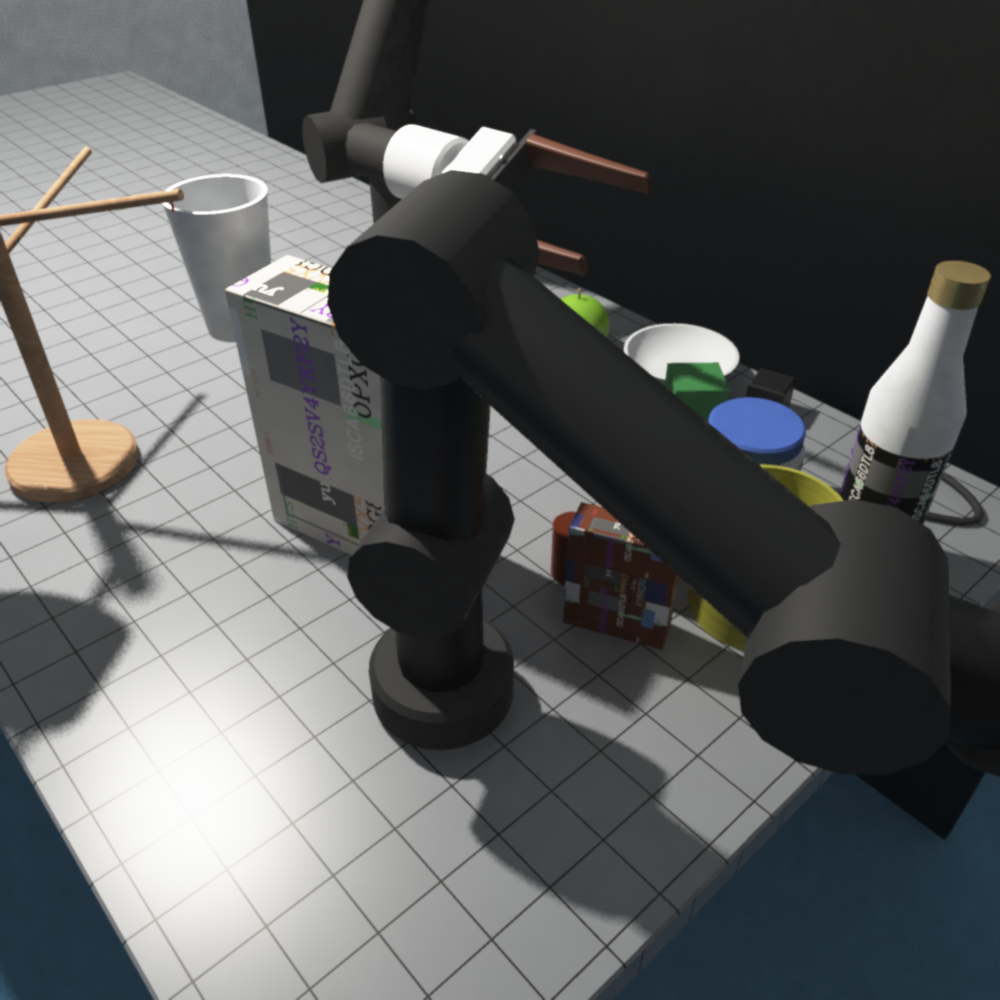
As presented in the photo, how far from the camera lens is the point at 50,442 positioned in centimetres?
77.9

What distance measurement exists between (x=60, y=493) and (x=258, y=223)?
0.920 feet

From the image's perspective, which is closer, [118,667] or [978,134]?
[118,667]

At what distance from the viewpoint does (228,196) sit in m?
0.665

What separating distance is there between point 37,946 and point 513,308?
1.268 meters

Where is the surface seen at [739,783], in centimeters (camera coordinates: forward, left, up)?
(53.9, -14.1, -16.7)

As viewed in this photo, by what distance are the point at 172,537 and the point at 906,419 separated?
533 millimetres

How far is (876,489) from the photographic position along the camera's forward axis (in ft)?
2.029

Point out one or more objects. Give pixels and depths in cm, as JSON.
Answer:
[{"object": "box", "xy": [616, 581], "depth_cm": 59.4}, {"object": "bottle", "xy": [918, 401], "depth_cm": 57.4}]

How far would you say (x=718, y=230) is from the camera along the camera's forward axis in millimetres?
1182

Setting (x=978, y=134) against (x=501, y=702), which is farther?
(x=978, y=134)

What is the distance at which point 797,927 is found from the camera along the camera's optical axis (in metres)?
1.248

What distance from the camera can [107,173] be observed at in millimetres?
1302

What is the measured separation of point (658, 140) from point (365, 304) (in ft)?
3.090

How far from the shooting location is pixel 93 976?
1201 mm

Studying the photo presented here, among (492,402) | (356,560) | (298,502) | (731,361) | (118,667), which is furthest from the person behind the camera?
(731,361)

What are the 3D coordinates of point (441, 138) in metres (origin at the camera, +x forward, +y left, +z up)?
(0.712, 0.046, 0.282)

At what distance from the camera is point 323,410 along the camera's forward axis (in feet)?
2.001
